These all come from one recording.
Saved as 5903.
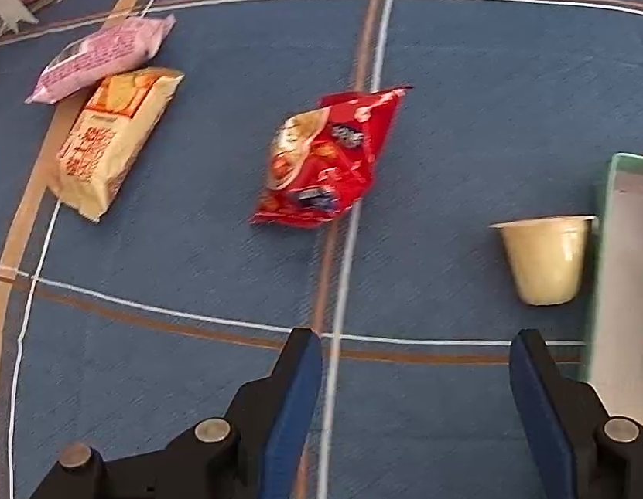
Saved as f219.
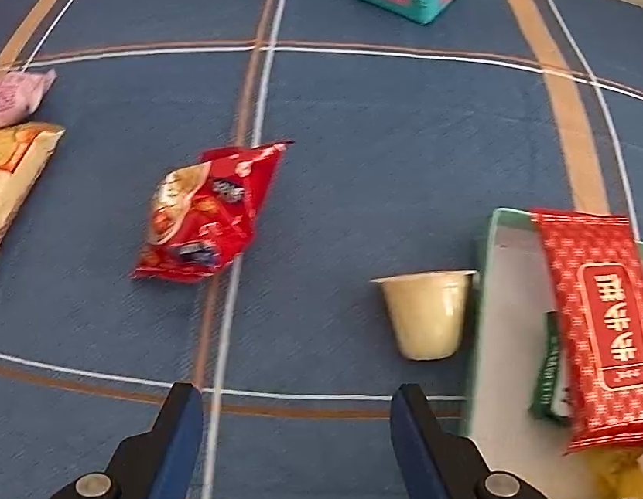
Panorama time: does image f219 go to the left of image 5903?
no
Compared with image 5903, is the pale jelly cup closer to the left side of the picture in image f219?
yes
